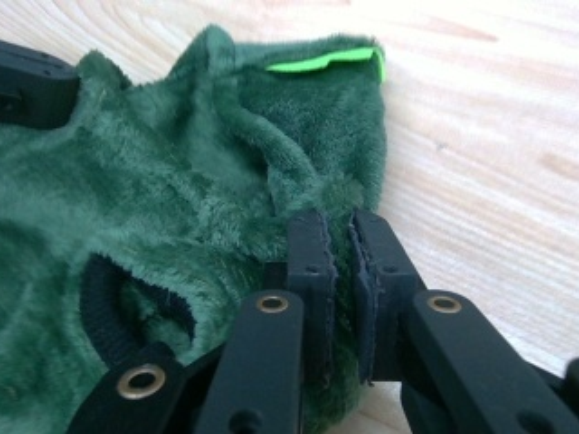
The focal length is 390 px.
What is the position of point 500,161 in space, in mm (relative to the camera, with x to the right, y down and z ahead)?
(77, -20, 140)

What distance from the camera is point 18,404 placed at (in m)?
0.086

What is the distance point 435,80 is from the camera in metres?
0.163

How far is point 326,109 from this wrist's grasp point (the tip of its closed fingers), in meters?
0.040

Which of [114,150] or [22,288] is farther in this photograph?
[114,150]

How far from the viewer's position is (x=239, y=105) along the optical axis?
130mm

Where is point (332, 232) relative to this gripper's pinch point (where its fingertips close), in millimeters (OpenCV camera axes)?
(-1, -3, -15)

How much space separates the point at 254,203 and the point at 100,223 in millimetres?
43

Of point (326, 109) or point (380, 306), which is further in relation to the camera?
point (326, 109)

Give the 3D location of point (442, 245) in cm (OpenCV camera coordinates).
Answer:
(5.1, 0.9, 13.0)

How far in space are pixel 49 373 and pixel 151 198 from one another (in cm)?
5.0

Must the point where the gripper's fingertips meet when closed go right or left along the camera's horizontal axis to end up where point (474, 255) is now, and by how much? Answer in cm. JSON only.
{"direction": "right", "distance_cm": 4.9}

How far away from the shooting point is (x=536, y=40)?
0.164 m

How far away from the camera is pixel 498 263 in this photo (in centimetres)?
12.4

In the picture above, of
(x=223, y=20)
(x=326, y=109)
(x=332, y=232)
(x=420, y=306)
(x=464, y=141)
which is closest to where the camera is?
(x=420, y=306)

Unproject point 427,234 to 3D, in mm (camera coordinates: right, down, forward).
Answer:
(47, 6, 133)

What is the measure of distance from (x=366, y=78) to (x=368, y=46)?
1.7 centimetres

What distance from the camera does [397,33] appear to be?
0.179 m

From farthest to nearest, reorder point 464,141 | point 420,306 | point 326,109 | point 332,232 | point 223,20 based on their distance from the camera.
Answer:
point 223,20 → point 464,141 → point 326,109 → point 332,232 → point 420,306

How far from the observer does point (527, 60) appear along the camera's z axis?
0.160 meters

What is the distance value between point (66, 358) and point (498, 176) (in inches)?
5.61

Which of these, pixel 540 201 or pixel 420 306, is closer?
pixel 420 306

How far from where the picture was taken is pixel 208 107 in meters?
0.144

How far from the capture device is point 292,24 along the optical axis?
0.193 m

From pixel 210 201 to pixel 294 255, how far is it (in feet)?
0.121

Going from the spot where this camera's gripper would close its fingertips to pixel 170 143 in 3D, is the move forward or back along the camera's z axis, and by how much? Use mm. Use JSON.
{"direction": "forward", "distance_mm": 29}

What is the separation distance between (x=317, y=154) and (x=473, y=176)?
2.52 inches
